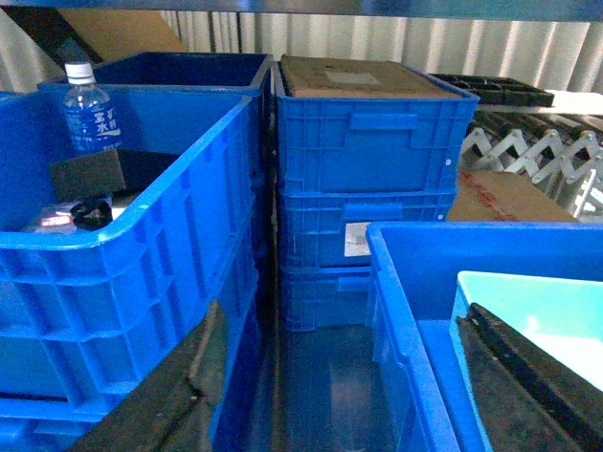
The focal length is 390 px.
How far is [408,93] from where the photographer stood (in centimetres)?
65.7

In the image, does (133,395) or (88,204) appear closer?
(133,395)

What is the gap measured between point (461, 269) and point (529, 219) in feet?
1.503

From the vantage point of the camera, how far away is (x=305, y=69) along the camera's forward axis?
31.99 inches

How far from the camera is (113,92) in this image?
598 millimetres

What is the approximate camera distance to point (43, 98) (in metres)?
0.580

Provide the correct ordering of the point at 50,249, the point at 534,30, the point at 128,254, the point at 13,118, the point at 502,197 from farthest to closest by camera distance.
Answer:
1. the point at 534,30
2. the point at 502,197
3. the point at 13,118
4. the point at 128,254
5. the point at 50,249

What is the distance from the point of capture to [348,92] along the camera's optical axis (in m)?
0.613

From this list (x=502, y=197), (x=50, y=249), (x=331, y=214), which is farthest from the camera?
(x=502, y=197)

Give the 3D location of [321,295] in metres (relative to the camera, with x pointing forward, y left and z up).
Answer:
(0.776, -0.040, -0.141)

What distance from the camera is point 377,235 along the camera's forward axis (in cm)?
50.6

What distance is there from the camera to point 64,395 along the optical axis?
0.306m

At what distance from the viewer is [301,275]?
2.432 ft

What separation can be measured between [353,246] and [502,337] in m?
0.645

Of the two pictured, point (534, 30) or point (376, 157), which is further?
point (534, 30)

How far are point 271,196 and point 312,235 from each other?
130mm

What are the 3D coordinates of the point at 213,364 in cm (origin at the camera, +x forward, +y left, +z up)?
(8.5, 1.9, -3.1)

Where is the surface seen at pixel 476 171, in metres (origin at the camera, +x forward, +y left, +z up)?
(1.119, -0.510, 0.160)

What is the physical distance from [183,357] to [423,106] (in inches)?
24.09

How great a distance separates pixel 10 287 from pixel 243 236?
0.368m

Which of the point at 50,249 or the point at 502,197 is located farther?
the point at 502,197

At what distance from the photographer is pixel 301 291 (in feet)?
2.515

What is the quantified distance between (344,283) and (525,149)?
790 millimetres
